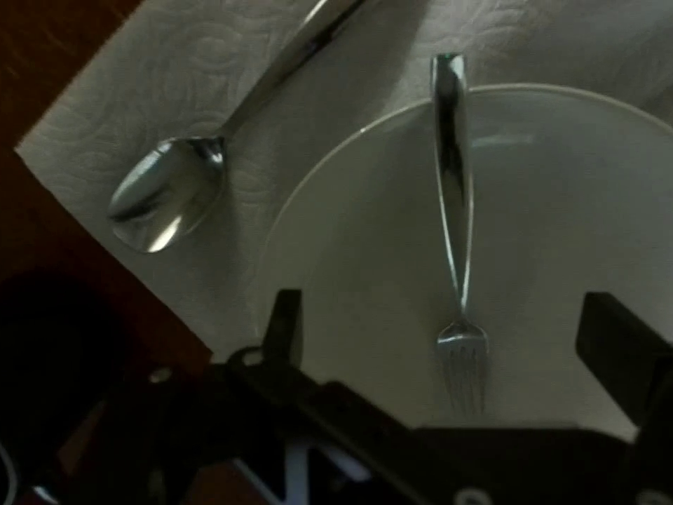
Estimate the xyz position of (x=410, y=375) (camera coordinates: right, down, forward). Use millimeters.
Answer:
(38, 64, 266)

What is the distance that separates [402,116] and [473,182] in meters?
0.04

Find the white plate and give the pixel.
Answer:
(618, 231)

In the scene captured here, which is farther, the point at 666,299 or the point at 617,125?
the point at 666,299

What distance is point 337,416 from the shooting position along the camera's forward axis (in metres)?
0.09

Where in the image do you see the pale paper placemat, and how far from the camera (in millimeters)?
[148, 90], 235 millimeters

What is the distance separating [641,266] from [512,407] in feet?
0.31

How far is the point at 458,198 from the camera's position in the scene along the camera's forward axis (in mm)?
212

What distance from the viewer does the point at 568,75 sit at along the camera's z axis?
0.659 feet

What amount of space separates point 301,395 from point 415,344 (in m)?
0.17

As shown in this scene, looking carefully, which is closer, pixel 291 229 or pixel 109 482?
pixel 109 482

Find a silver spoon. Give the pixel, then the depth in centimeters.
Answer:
[170, 196], 23.3 centimeters

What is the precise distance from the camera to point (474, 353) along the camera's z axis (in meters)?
0.26

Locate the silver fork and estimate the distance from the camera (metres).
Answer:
[453, 141], 0.199 metres

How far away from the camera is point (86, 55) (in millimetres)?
234

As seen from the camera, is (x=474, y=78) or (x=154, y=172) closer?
(x=474, y=78)

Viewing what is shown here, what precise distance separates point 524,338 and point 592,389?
0.04m

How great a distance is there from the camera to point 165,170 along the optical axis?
0.23 metres

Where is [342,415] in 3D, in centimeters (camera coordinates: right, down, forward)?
(0.1, 2.8, 8.9)

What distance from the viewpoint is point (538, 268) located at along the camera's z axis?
0.767ft

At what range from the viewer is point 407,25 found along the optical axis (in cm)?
20.9
